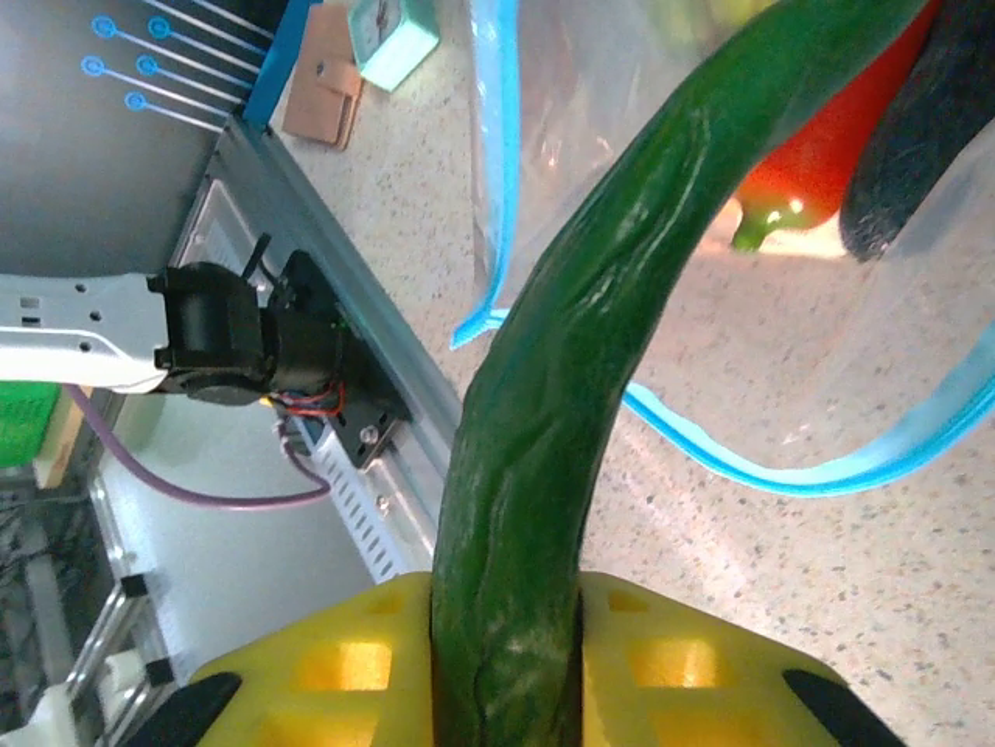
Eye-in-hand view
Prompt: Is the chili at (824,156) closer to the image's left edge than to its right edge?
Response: no

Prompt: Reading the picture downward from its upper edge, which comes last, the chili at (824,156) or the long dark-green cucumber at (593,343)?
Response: the long dark-green cucumber

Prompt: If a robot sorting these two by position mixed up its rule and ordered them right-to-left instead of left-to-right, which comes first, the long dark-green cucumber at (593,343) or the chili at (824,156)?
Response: the chili

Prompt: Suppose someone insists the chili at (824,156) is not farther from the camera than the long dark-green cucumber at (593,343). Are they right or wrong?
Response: wrong

